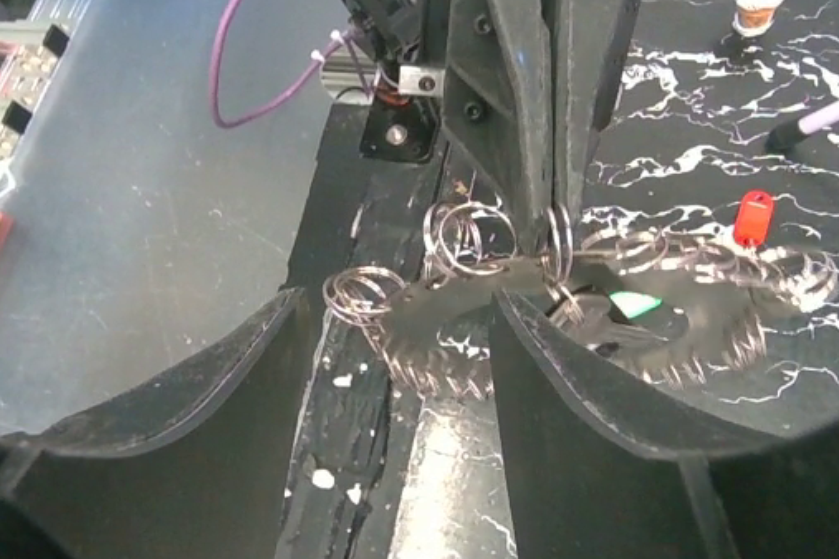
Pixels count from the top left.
Query: Which way is the red key from the fingertips, left or right, and how far?
Result: right 27.4 cm
Query: Distance the end effector must still advance to draw even with the red key?
Result: 25.0 cm
